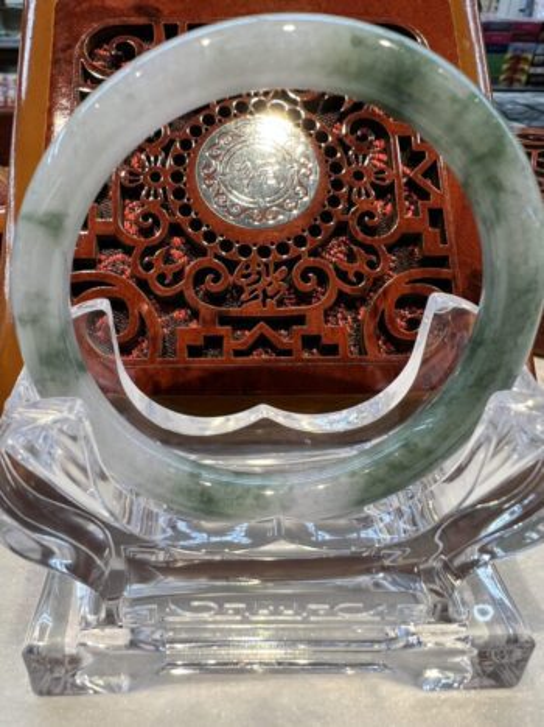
Question: Quick one: depth of the ornate wood fretwork? Roughly is fine.
Answer: The depth is 8 inches.

Question: For this image, determine the depth of the glass stand base @ column 280, row 631. Roughly is fine.
Answer: Estimated at 7 inches.

Question: From the camera, how far is the round silver medallion? Roughly is fine.
Answer: It's about 8 inches away.

Question: depth of the point at column 411, row 151
Roughly is fine.
Answer: Roughly 9 inches.

Question: Depth estimate for the point at column 306, row 172, please. Roughly is fine.
Answer: Around 9 inches.

Question: Hey, which is nearer the camera, the point at column 467, row 58 or the point at column 487, row 403?
Answer: It looks like the point at column 487, row 403 is nearer.

